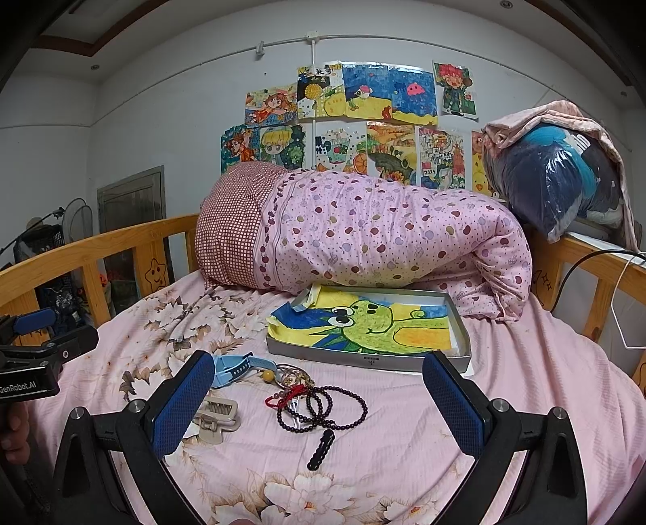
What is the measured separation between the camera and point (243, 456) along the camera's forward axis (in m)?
0.219

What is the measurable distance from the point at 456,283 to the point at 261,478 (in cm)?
57.1

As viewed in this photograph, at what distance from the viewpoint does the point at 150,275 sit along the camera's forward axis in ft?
1.951

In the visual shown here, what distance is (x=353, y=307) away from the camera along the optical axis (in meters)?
0.571

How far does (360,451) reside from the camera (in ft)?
0.757

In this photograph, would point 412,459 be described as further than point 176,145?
No

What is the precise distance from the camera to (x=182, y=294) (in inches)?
24.29

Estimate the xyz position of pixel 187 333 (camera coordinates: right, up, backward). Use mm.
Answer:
(-275, -108, -460)

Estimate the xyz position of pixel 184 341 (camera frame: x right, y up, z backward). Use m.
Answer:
(-0.269, -0.120, -0.436)

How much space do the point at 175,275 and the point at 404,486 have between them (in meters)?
1.777

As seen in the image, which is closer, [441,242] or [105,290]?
[441,242]

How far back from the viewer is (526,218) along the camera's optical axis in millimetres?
452

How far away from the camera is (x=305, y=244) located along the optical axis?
561 millimetres

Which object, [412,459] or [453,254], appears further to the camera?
[453,254]

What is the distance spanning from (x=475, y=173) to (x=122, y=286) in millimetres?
2703

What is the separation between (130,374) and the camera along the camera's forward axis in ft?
0.987

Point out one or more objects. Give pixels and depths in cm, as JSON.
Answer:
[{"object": "black hair clip", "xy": [321, 448], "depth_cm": 23.7}, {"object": "light blue watch", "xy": [234, 370], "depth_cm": 34.0}, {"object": "yellow bead charm", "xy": [267, 376], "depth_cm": 34.5}, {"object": "rolled pink dotted quilt", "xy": [363, 238], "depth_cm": 54.6}, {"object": "shallow grey box", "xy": [368, 358], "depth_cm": 36.5}]

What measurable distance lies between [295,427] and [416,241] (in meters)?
0.415
